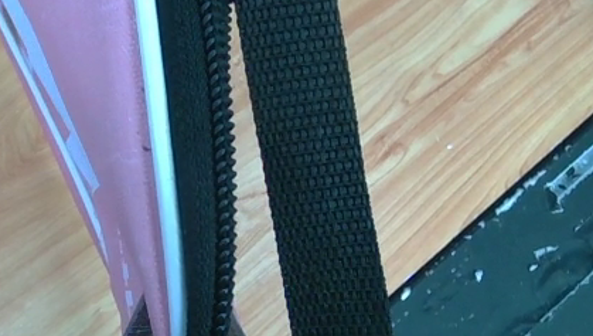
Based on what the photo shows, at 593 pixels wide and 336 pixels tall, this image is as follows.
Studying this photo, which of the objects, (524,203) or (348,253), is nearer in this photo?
(348,253)

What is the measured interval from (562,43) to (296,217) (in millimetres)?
325

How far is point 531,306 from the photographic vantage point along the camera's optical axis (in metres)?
0.353

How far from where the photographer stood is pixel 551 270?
1.185 feet

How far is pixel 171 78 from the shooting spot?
0.086 m

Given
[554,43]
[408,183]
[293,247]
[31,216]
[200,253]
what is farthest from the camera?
[554,43]

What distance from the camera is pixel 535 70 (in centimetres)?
37.9

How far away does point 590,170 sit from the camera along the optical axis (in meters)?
0.380

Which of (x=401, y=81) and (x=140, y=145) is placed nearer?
(x=140, y=145)

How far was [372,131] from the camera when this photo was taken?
33.9cm

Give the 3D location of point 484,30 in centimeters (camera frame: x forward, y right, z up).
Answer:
(37.1, 10.2, 7.5)

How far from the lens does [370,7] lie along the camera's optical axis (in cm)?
34.9

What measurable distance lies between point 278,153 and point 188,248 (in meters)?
0.029

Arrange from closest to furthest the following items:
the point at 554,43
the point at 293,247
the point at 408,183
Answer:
the point at 293,247, the point at 408,183, the point at 554,43

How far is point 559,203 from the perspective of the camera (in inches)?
14.57

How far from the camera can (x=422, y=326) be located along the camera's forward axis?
0.332 metres

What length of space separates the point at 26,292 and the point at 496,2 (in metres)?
0.299

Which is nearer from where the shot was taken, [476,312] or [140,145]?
[140,145]

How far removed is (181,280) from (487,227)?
11.54 inches

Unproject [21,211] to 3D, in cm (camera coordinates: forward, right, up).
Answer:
(27.2, -12.9, -2.0)

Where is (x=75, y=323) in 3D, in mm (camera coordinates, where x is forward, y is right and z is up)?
(273, -105, -74)

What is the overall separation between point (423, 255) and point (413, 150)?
0.185ft
